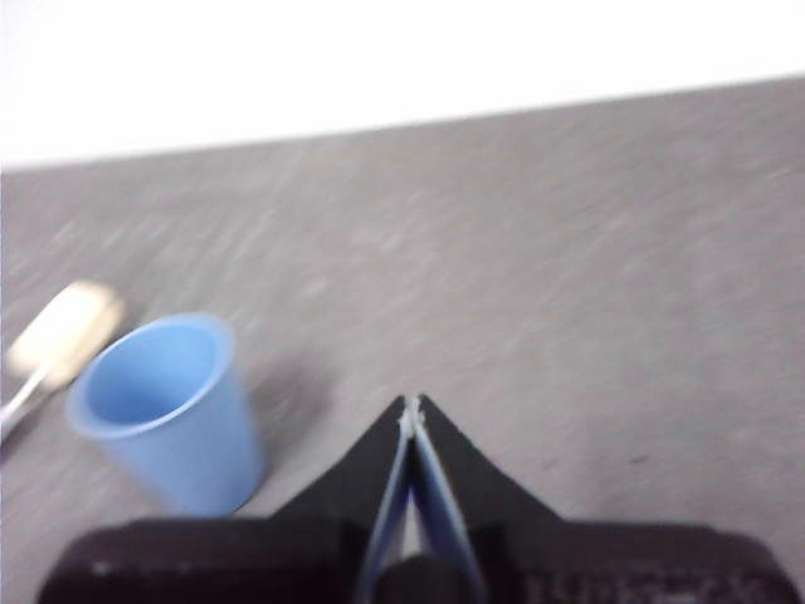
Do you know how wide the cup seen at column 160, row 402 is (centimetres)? Approximately 8.4 centimeters
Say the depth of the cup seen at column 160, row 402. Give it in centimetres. Approximately 35.5 centimeters
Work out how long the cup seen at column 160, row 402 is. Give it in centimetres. Approximately 11.7 centimeters
